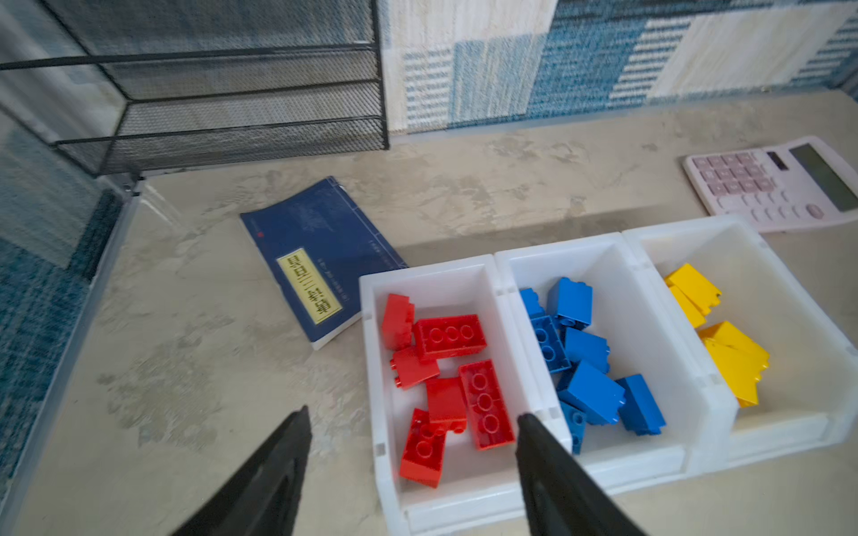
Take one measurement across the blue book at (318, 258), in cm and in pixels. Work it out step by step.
Actual size: about 12.3 cm
Edge pixels: (276, 283), (374, 226)
Apparent size = sqrt((374 - 276)^2 + (283 - 226)^2) = 113 px
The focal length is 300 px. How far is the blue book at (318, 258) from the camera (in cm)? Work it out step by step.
Depth = focal length * actual size / apparent size = 300 * 12.3 / 113 = 32.7 cm
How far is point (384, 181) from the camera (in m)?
0.411
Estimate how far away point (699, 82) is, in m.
0.482
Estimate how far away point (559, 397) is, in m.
0.270
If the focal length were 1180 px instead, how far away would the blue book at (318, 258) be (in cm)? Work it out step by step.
Depth = focal length * actual size / apparent size = 1180 * 12.3 / 113 = 128.4 cm
